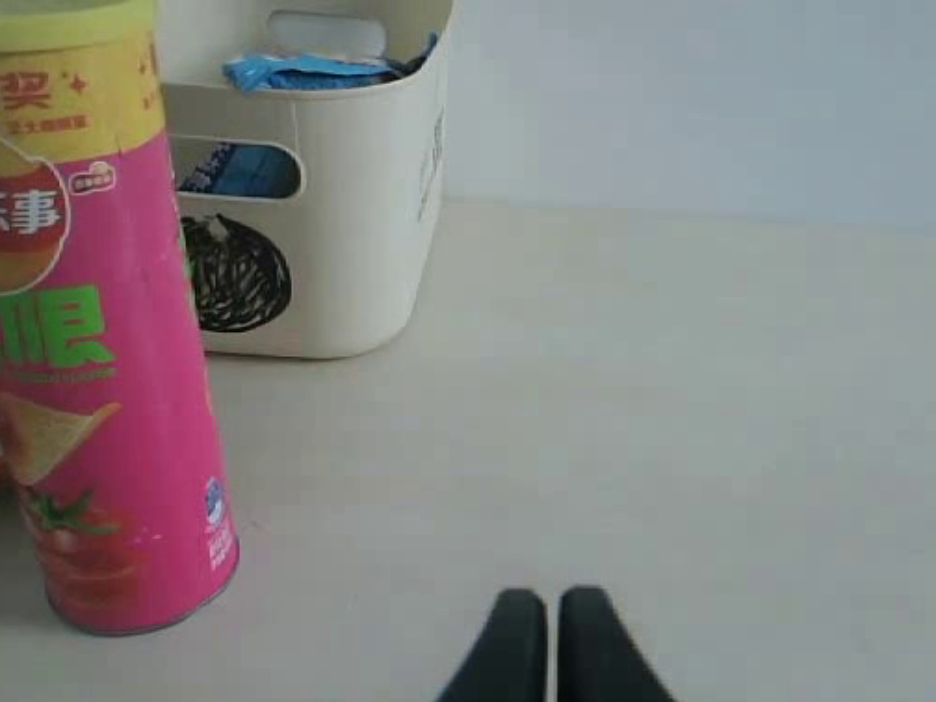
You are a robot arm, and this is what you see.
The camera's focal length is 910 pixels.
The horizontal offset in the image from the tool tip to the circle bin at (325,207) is 10.4 centimetres left.
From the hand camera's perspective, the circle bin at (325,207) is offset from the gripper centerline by 1.2 centimetres up.
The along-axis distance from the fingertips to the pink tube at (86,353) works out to 15.0 centimetres.
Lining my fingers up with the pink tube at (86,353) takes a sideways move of 13.3 centimetres left.
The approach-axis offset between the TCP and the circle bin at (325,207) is 32.0 centimetres.
